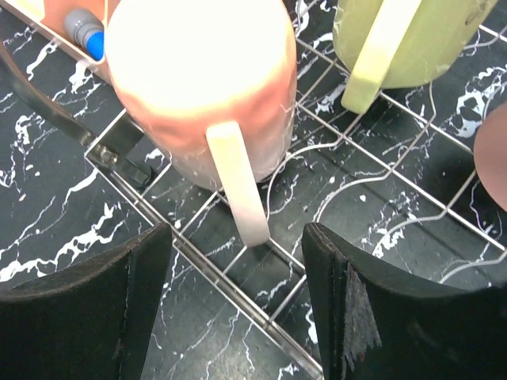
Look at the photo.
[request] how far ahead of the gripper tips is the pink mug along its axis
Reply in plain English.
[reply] Along the tool axis, the pink mug sits beyond the tool tip by 3.0 centimeters.
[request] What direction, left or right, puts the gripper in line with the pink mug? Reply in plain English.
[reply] Measured against the claw, the pink mug lies left.
